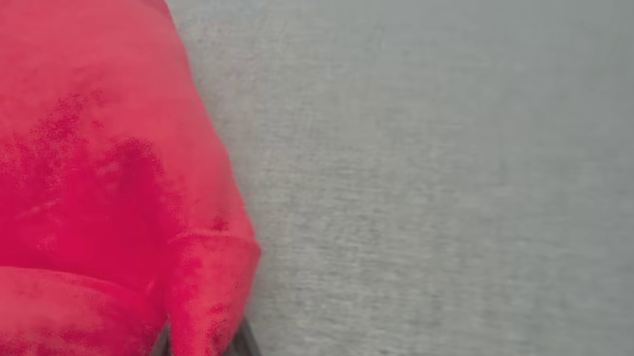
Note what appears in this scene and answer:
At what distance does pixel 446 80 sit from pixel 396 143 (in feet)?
0.101

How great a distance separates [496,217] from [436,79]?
2.09 inches

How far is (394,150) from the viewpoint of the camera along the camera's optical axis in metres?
0.133

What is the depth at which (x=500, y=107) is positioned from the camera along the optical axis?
0.145 m

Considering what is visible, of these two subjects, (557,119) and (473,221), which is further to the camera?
(557,119)

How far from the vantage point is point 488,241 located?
4.36 inches

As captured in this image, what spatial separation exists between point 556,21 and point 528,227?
86 mm

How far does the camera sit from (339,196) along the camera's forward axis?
12.0 centimetres

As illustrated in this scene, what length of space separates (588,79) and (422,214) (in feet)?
0.221

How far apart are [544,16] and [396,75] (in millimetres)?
53

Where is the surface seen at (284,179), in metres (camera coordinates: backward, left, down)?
(-0.126, 0.009, 0.000)

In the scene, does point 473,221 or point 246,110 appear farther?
point 246,110

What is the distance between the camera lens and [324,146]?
13.5cm

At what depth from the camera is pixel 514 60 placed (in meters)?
0.160

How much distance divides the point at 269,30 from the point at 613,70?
10.2 cm

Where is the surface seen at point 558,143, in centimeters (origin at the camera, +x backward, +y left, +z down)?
(-13.4, -5.6, -0.7)

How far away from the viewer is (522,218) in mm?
116

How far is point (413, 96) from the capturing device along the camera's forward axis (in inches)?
5.91

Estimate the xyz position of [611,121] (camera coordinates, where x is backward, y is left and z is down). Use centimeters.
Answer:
(-14.0, -7.0, -1.2)

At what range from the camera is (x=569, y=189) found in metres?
0.123
